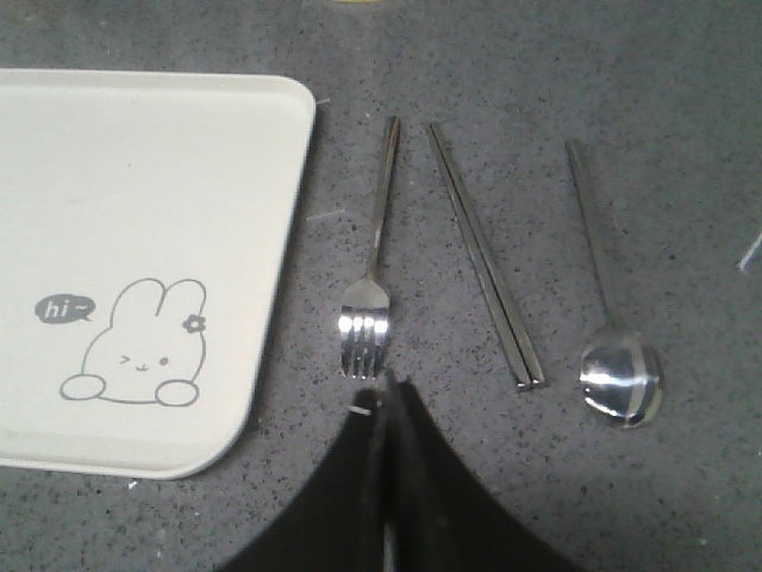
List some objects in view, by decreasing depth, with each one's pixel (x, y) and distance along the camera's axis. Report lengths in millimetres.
- white rectangular tray: [145, 218], 344 mm
- silver fork: [363, 322], 299 mm
- metal chopstick: [513, 335], 289 mm
- silver spoon: [620, 374], 276 mm

